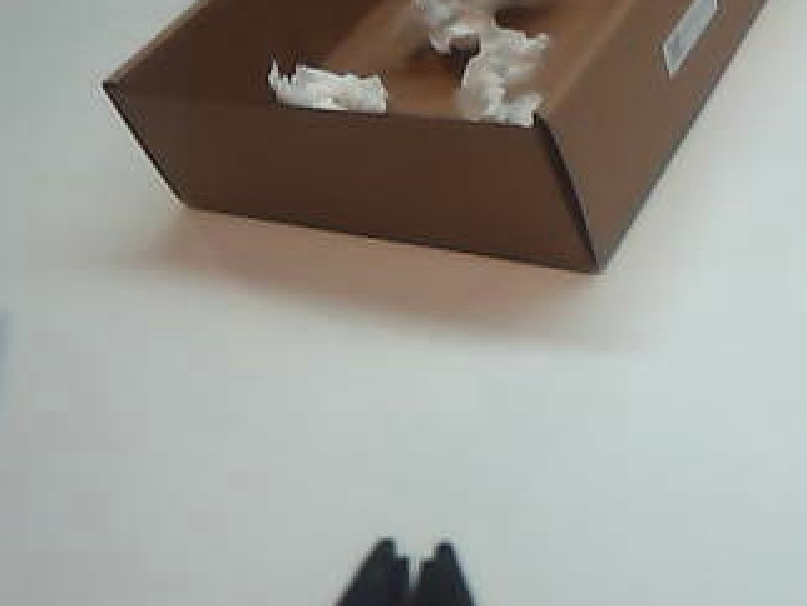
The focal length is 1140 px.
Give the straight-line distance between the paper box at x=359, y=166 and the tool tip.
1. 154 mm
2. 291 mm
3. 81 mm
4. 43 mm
2
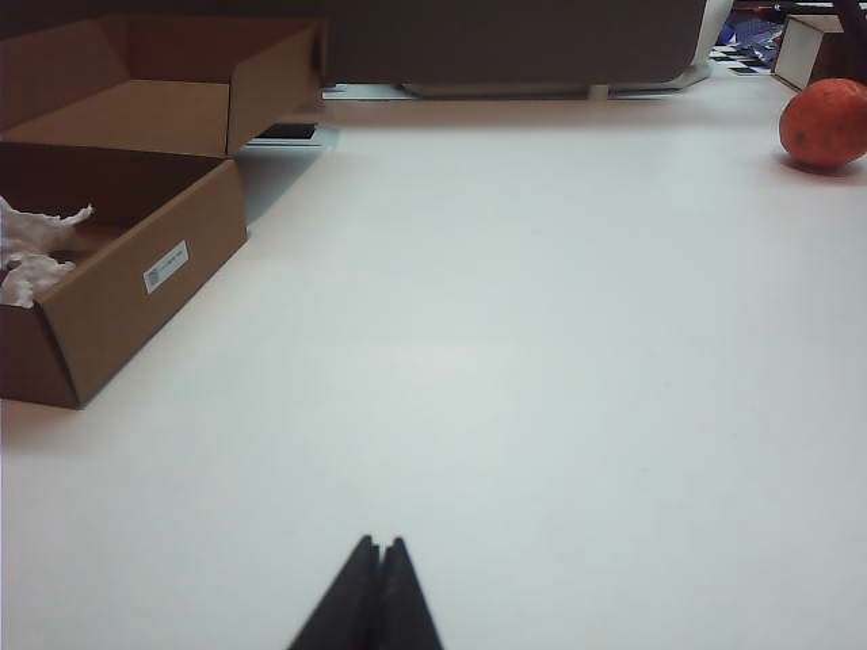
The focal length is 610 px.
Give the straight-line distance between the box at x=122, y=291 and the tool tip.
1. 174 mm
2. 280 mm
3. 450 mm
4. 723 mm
2
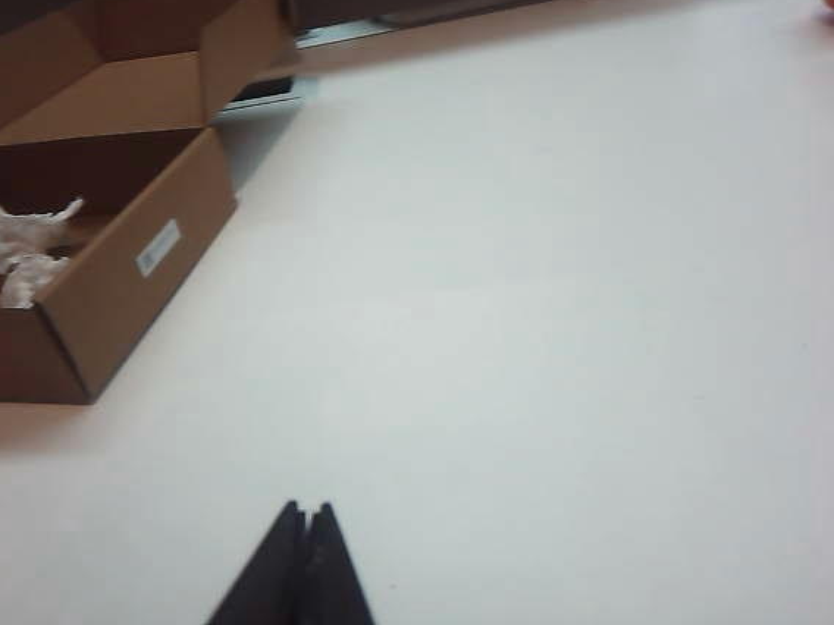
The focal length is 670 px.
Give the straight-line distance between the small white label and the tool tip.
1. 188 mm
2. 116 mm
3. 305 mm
3
